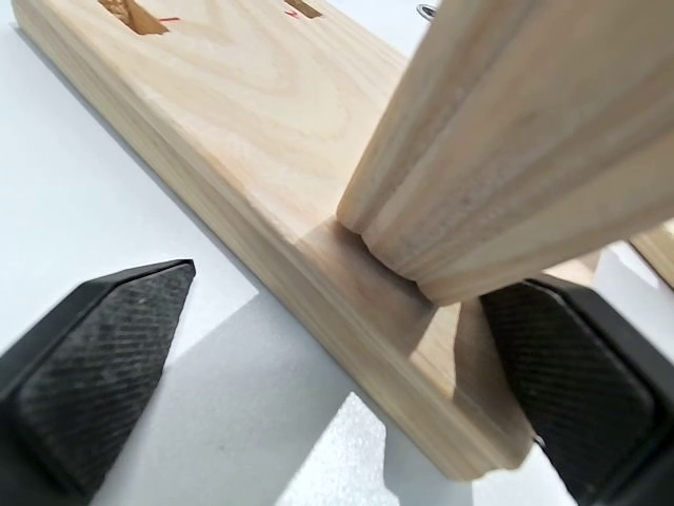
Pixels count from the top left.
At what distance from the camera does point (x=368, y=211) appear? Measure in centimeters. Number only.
7.2
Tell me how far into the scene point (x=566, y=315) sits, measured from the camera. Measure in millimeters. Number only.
61
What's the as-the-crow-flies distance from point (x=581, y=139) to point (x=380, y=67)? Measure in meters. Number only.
0.130
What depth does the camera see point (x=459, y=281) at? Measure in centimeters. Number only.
7.0
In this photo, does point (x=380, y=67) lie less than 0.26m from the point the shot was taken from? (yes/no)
Yes
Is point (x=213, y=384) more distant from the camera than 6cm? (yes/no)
Yes
